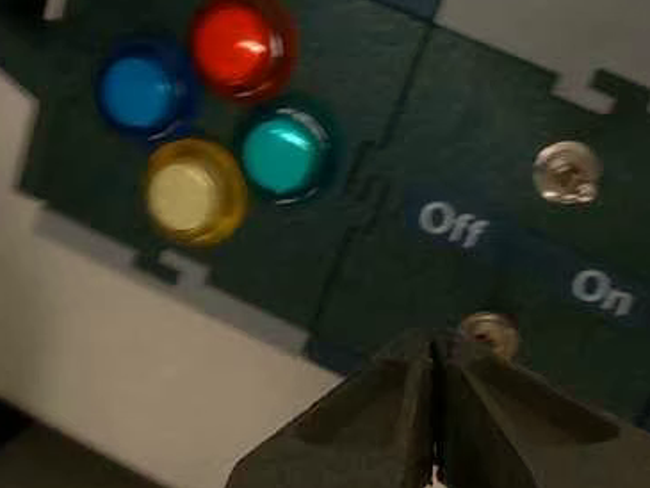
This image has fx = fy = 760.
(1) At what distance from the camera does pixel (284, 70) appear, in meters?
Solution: Its depth is about 0.219 m.
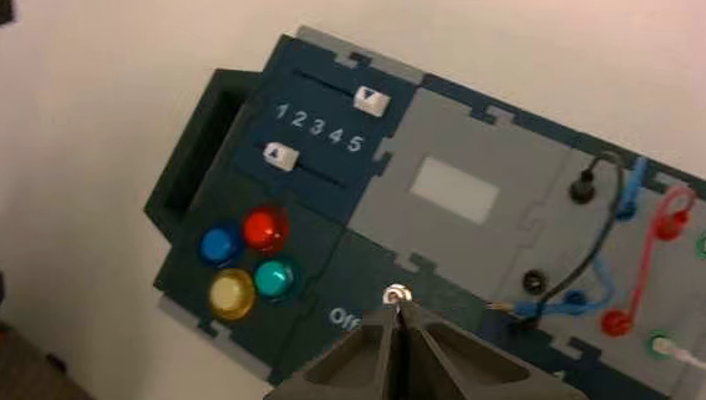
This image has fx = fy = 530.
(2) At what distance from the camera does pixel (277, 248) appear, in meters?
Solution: Its depth is about 0.345 m.
